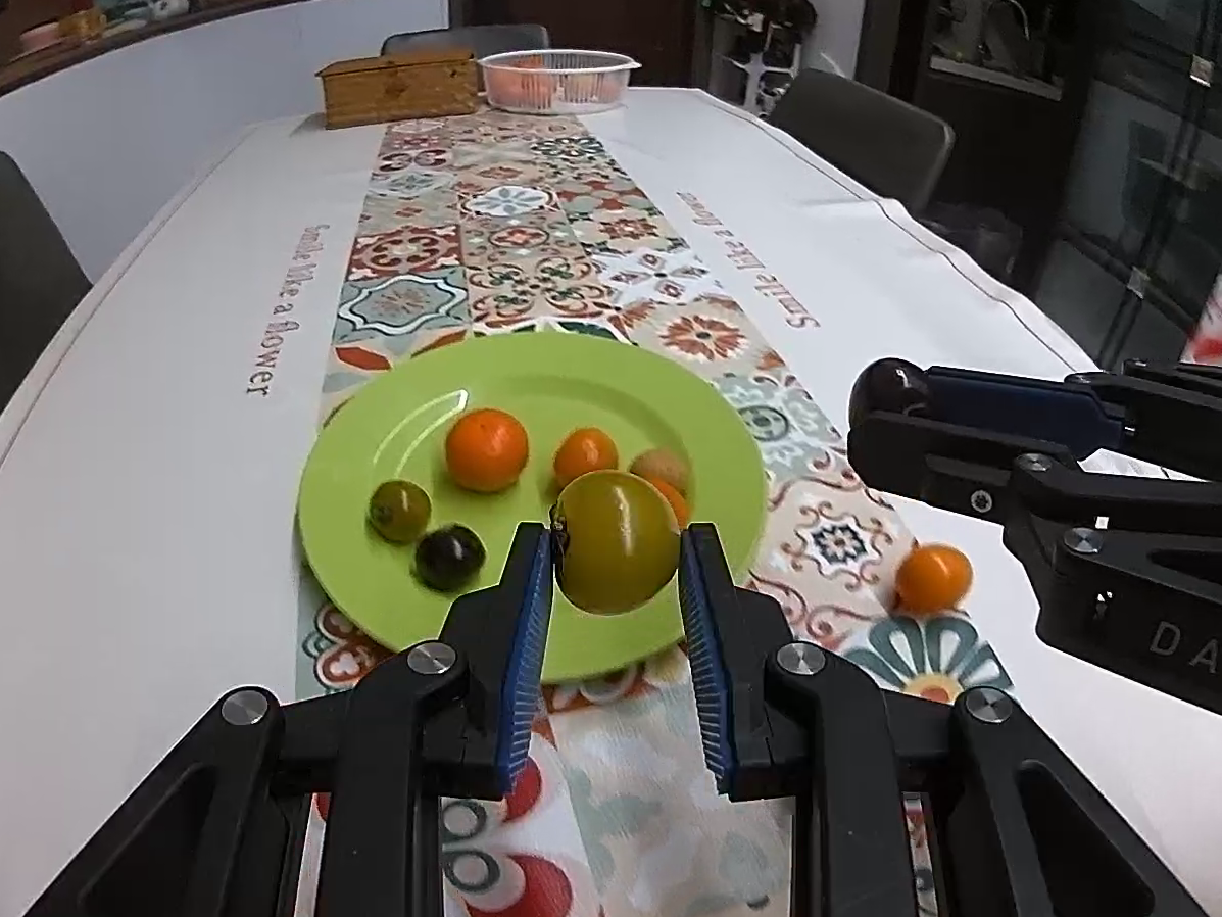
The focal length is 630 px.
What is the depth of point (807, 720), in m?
0.071
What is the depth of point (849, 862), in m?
0.045
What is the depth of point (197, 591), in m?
0.233
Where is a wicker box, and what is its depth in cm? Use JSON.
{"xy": [369, 90], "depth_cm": 85.7}
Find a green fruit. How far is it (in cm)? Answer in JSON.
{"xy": [613, 519], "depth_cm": 11.6}
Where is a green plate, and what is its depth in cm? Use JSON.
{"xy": [556, 381], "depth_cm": 35.2}
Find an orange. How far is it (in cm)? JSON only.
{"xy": [488, 445], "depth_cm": 27.6}
